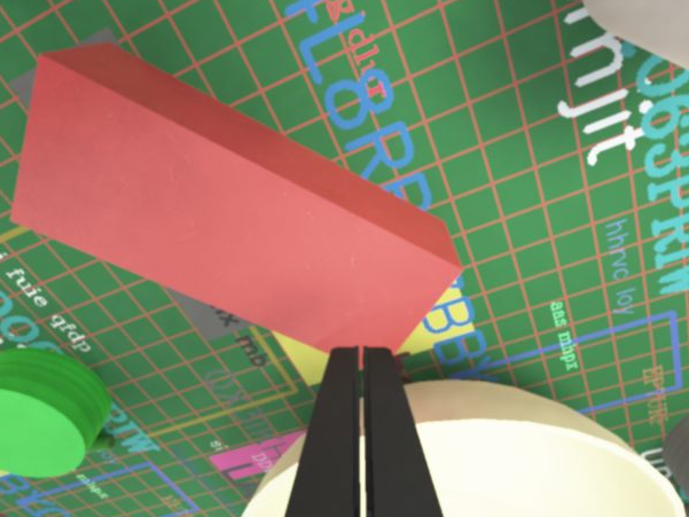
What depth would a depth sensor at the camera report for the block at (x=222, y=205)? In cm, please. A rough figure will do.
13

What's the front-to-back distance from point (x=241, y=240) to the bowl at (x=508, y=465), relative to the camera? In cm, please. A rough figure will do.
10

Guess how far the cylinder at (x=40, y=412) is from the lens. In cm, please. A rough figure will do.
19

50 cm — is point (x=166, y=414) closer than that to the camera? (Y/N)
Y

